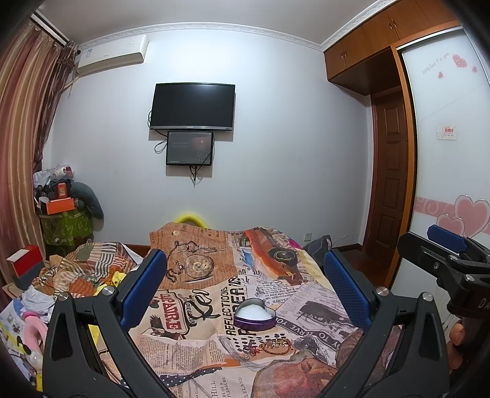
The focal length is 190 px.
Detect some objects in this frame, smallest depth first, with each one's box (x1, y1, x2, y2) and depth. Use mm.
patterned blanket: [129, 223, 362, 398], 332 mm
purple heart-shaped tin: [234, 298, 276, 332], 349 mm
black flat-screen television: [150, 83, 235, 130], 1372 mm
small black monitor: [166, 131, 213, 166], 1440 mm
brown wooden door: [325, 41, 346, 79], 1461 mm
brown wooden door: [364, 91, 408, 266], 1560 mm

